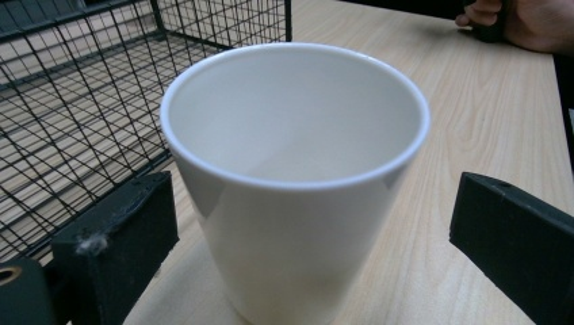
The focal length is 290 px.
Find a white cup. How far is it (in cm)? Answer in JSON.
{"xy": [295, 119], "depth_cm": 12.2}
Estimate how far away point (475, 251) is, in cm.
8.5
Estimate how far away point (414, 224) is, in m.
0.171
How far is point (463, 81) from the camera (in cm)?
29.9
